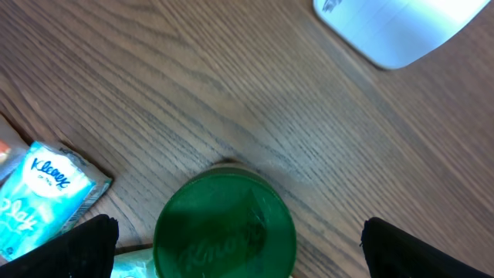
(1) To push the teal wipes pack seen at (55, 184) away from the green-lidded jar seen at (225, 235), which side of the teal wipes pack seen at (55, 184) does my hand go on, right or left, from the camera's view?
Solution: right
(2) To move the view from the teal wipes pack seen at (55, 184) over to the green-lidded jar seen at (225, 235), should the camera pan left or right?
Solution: right
